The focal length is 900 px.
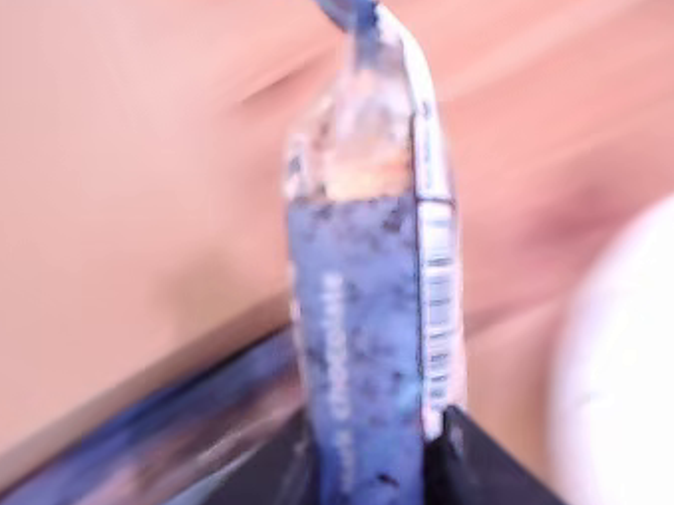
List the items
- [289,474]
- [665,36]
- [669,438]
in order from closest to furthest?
[289,474], [669,438], [665,36]

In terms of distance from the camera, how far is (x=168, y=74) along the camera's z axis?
0.362 metres

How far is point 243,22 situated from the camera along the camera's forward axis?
0.367 metres

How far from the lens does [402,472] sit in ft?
0.386

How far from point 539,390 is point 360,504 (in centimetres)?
22.1

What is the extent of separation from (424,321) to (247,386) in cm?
21.8

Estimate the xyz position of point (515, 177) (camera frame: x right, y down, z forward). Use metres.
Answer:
(0.070, -0.029, 0.348)

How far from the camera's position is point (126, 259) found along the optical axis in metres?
0.340

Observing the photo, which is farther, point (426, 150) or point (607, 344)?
point (607, 344)

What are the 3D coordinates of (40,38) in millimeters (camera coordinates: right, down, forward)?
(-120, -87, 367)

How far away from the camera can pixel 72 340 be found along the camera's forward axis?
0.334m

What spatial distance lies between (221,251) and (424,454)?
0.749 feet

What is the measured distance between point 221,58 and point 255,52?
1.4 cm

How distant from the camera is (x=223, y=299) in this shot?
0.337m

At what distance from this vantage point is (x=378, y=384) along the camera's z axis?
0.386 feet

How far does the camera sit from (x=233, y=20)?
14.45 inches

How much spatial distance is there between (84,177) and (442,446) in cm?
26.1

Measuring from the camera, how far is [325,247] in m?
0.118

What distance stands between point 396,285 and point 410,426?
0.061ft

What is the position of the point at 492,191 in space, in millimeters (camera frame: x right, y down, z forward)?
(60, -24, 347)

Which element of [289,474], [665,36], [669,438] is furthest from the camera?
[665,36]

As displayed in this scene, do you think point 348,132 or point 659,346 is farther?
point 659,346
